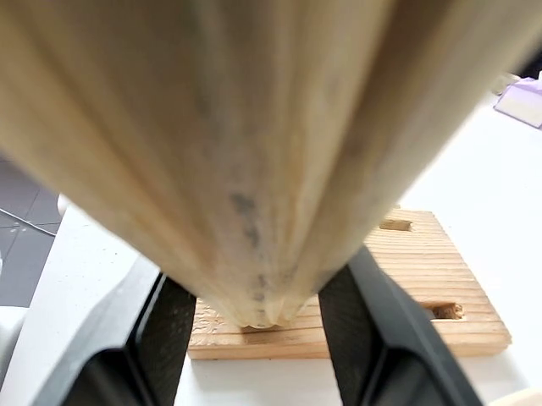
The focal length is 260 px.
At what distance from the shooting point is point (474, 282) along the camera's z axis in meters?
0.171

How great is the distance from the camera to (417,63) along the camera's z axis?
0.115ft

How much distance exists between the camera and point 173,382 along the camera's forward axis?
0.230 feet

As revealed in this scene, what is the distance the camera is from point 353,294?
63mm

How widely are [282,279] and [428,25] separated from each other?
0.057 m

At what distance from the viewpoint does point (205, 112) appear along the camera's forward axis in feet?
0.121

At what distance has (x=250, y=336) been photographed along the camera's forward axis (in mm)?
126

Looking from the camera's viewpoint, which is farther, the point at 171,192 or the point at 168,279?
the point at 168,279

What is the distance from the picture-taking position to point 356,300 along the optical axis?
0.062 m

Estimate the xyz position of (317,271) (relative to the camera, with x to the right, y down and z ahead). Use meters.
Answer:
(0.013, 0.014, 0.068)

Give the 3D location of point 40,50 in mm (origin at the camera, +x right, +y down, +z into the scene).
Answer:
(-29, -22, 32)

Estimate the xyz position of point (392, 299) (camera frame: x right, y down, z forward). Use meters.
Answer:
(0.030, 0.019, 0.061)

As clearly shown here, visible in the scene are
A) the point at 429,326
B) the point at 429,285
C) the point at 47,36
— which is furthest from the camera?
the point at 429,285

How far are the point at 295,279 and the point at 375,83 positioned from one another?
0.049 m

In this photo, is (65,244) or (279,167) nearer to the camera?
(279,167)

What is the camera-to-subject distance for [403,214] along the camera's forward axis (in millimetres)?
197

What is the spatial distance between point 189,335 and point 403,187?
7.2 centimetres

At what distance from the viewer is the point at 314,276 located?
2.76 inches

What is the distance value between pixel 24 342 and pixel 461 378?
23.0 cm

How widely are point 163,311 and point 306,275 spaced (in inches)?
1.48

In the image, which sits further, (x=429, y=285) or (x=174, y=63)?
(x=429, y=285)

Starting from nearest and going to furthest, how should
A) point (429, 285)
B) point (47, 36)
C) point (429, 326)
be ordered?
point (47, 36), point (429, 326), point (429, 285)

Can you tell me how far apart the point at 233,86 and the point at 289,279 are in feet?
0.163
